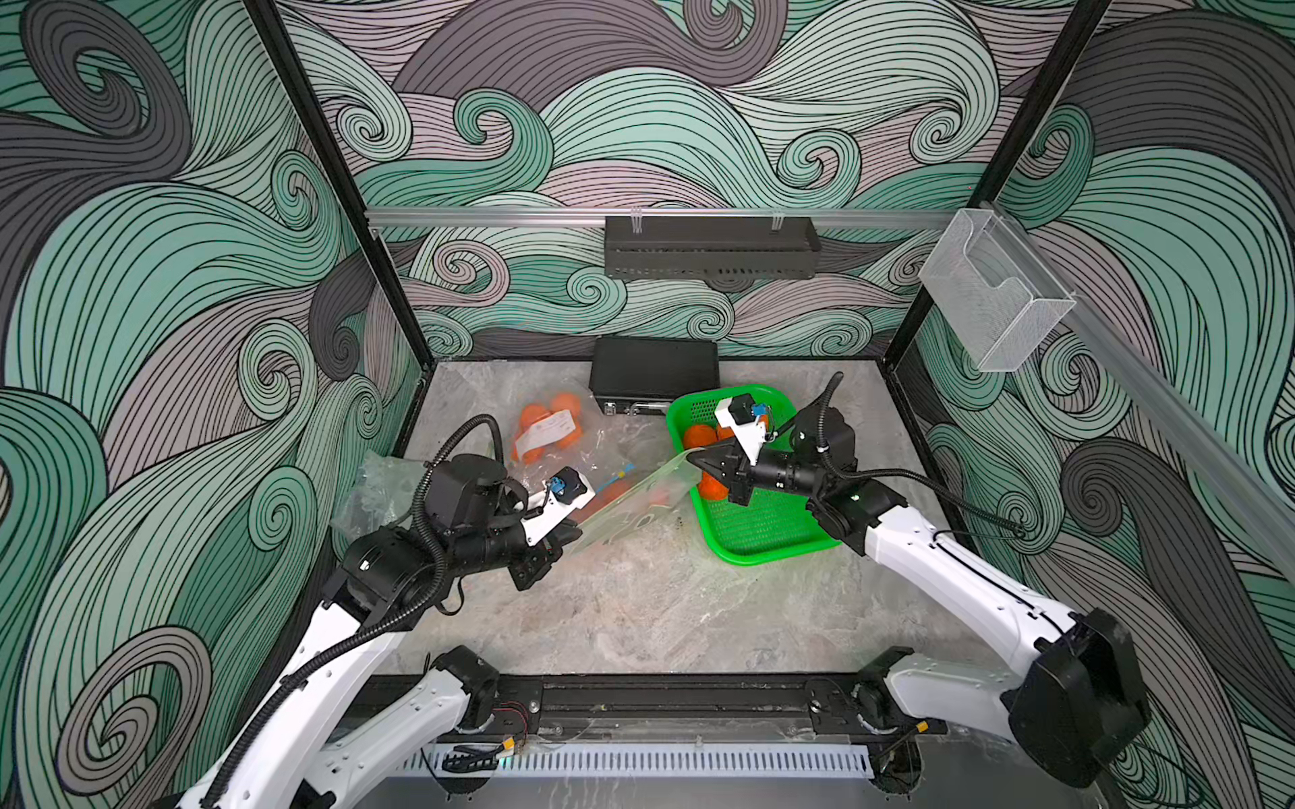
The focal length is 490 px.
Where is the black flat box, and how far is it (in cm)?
(618, 367), 114.6 cm
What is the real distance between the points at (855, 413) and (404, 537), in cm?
98.9
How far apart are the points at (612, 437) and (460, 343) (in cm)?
48.5
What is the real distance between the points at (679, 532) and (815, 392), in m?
0.49
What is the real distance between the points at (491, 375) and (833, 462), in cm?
87.8
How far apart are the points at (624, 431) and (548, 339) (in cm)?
32.4
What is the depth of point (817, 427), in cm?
56.6
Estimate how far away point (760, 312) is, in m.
1.18
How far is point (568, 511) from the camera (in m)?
0.55
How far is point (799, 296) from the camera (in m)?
1.14
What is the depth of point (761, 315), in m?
1.19
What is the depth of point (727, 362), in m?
1.25
